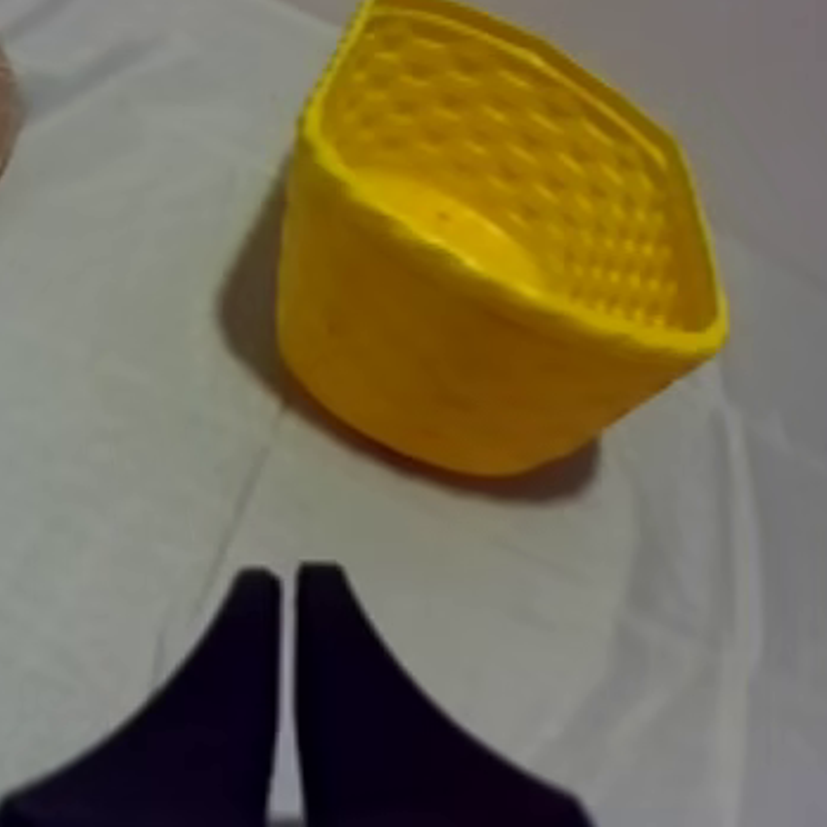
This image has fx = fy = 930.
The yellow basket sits 294 millimeters from the camera.
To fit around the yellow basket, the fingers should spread 164 millimeters.
